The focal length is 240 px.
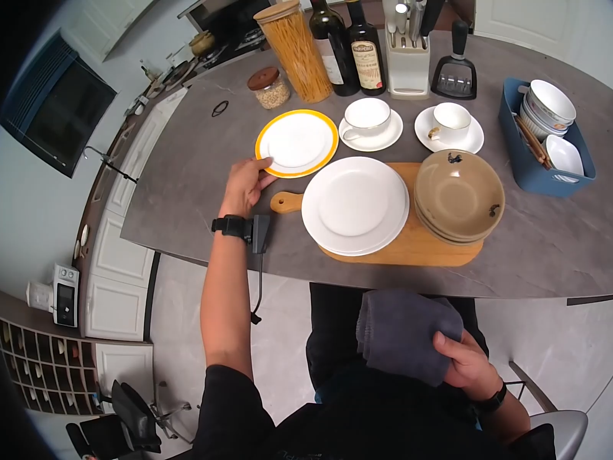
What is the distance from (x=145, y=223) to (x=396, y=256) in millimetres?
766

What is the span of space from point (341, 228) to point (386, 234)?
7.2 cm

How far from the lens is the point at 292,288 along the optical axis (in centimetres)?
127.7

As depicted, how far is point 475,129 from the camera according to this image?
0.35 m

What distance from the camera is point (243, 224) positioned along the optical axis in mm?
397

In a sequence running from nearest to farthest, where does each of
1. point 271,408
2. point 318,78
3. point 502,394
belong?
point 502,394 < point 318,78 < point 271,408

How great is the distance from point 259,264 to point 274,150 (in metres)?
0.25

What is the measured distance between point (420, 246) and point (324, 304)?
0.35 meters

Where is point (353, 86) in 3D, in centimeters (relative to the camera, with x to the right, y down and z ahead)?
(10.4, -35.3, 49.3)

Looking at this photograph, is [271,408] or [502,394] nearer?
[502,394]

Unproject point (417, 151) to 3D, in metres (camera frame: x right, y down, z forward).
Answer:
(0.215, -0.157, 0.412)

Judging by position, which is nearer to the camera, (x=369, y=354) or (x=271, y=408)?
(x=369, y=354)

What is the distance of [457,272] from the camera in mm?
313

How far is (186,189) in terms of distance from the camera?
62.6cm

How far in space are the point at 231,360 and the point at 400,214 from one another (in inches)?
13.72

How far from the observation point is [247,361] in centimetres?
34.0

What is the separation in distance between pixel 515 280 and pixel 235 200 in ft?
1.61

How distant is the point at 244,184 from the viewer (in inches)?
16.04

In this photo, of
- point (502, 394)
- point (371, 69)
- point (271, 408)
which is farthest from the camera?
point (271, 408)

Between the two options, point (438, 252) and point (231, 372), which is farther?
point (438, 252)

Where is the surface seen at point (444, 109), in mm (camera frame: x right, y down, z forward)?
(252, -233, 348)

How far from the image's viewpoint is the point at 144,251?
5.636 feet

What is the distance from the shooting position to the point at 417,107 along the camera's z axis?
44.7cm
